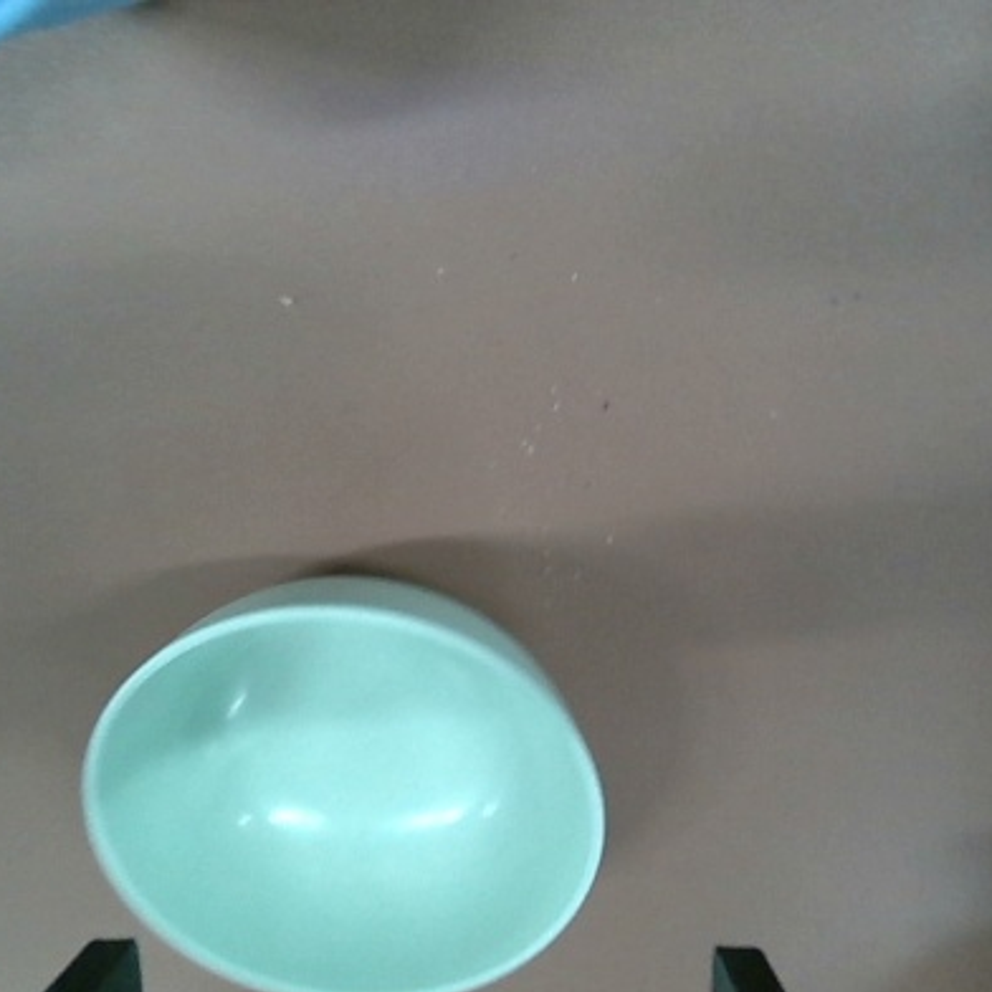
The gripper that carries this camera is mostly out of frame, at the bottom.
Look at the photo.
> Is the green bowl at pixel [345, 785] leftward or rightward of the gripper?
left
